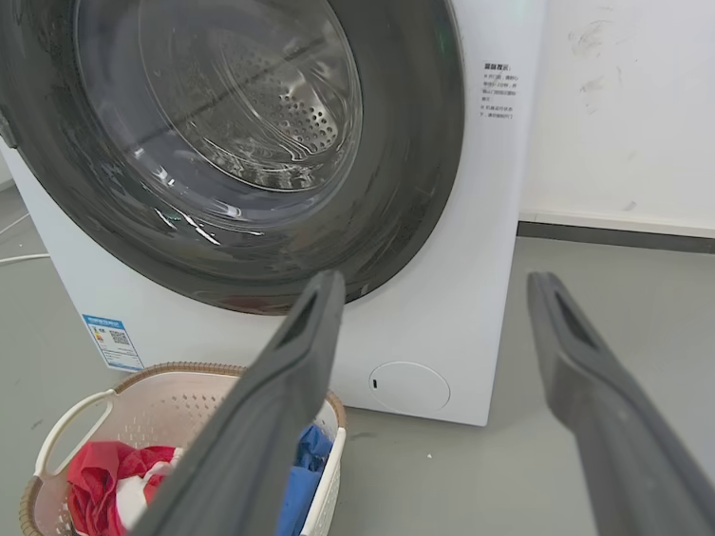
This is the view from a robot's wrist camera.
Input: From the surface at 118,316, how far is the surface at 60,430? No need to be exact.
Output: about 21 cm
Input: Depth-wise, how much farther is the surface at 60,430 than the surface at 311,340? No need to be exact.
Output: about 46 cm
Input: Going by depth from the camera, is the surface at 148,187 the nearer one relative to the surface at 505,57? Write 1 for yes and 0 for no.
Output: 0
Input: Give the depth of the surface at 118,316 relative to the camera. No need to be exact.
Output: about 73 cm
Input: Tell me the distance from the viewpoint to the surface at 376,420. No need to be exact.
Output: about 73 cm
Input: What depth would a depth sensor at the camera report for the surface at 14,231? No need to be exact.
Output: about 131 cm
